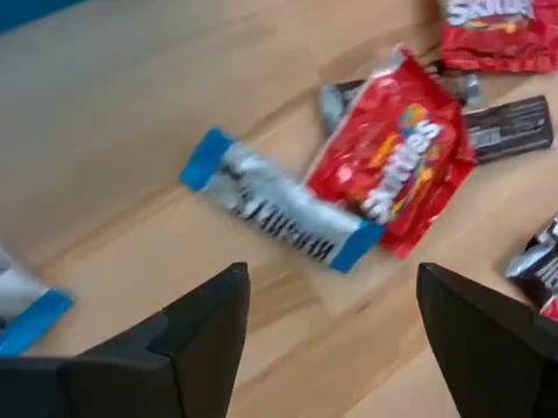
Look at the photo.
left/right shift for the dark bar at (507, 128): 10.0 cm to the right
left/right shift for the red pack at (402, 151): 3.8 cm to the right
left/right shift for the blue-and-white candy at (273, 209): 2.3 cm to the left
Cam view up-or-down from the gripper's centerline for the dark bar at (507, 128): up
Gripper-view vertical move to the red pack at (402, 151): up
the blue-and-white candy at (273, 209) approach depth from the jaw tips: 6.8 cm
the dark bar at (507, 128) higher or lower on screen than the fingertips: higher
